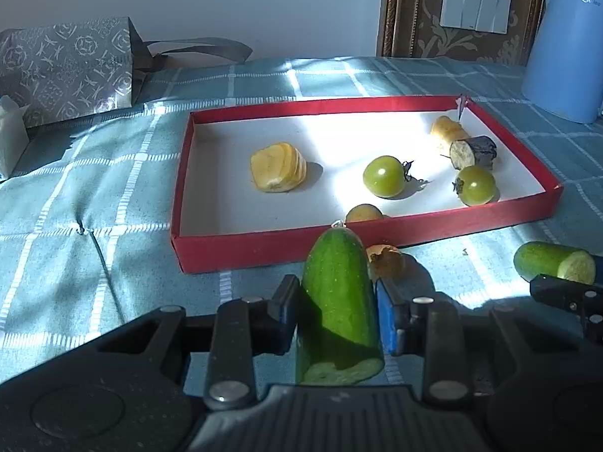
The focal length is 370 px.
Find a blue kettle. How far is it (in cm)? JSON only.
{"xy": [570, 79], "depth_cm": 48.1}
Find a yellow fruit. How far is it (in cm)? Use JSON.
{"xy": [277, 167], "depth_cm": 29.5}
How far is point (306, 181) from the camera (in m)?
0.32
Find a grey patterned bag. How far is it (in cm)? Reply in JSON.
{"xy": [65, 71], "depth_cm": 36.2}
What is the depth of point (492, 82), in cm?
57.1
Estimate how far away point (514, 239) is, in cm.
28.1
